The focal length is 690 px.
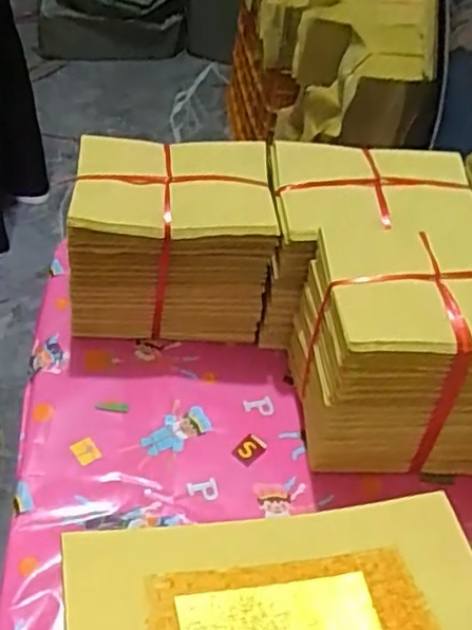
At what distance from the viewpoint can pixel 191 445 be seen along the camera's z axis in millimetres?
533

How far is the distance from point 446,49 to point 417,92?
0.140m

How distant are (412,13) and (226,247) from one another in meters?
1.054

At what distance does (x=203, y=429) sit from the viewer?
54.3cm

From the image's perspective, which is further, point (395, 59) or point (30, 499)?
point (395, 59)

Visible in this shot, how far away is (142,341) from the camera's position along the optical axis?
0.595 metres

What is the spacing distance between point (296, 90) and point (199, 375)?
1300mm

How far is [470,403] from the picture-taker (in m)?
0.485

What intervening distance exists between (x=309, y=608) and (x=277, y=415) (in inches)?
7.99

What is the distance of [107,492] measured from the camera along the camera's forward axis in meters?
0.496

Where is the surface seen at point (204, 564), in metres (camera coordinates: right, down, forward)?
(-0.018, 0.139, 0.383)

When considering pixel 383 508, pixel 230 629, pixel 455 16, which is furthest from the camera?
pixel 455 16

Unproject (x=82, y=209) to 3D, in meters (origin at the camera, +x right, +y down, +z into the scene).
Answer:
(-0.115, -0.078, 0.505)

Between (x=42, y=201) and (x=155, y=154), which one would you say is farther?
(x=42, y=201)

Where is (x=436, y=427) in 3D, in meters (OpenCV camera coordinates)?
(0.139, 0.079, 0.498)

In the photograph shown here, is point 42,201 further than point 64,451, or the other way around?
point 42,201

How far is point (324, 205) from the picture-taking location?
1.850 ft

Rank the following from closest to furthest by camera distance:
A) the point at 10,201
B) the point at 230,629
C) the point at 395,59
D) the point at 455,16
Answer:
the point at 230,629 < the point at 455,16 < the point at 395,59 < the point at 10,201

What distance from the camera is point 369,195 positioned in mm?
560

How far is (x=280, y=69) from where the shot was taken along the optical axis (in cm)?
166.6

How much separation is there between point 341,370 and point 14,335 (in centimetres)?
126.0

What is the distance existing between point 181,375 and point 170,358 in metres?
0.021

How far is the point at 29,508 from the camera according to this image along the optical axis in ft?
1.563
